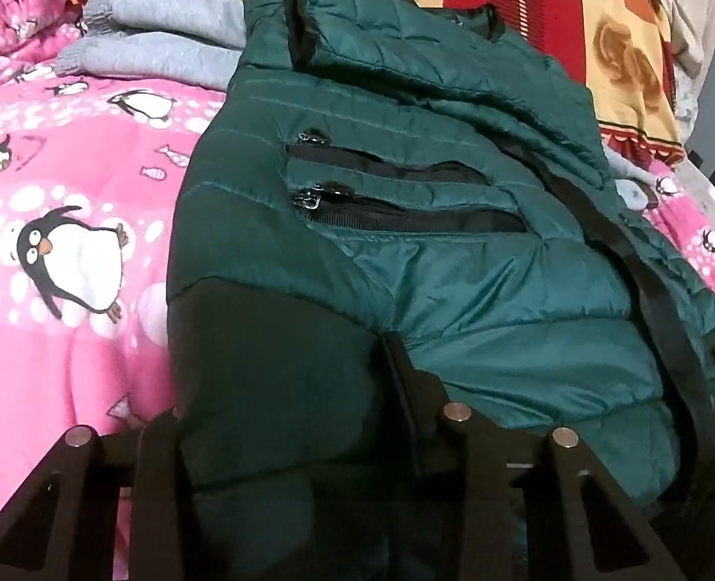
What's the distance to the spot at pixel <522, 384> from the camera position? -> 10.3 cm.
Could you figure out which of the spot at pixel <469, 320> and the spot at pixel <364, 109> is farther away? -> The spot at pixel <364, 109>.
Find the real distance, not the image one, between the spot at pixel <147, 8> and the spot at pixel <337, 356>. -> 40.8 cm.
Are the camera and the spot at pixel <167, 297> separated by more than 14 cm? Yes or no? -> No.
Would you say the spot at pixel <436, 81> or the spot at pixel <337, 356> is farther from the camera? -> The spot at pixel <436, 81>.
does the spot at pixel <147, 8> sit further than 12 cm away from the lens
Yes or no? -> Yes.
